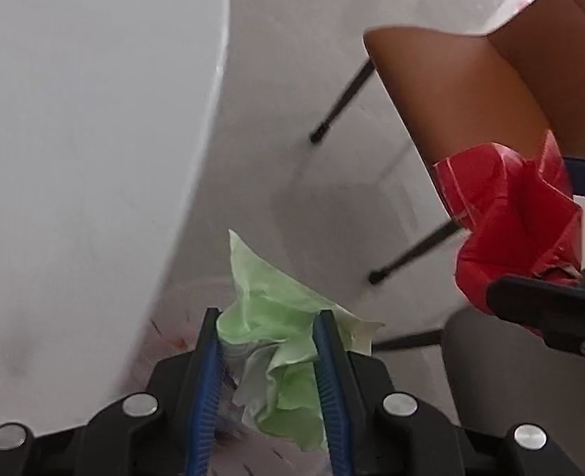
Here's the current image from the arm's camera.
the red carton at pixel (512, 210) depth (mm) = 146
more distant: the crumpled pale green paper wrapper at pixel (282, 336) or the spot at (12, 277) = spot at (12, 277)
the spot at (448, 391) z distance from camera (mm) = 1046
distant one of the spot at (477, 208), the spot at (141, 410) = spot at (477, 208)
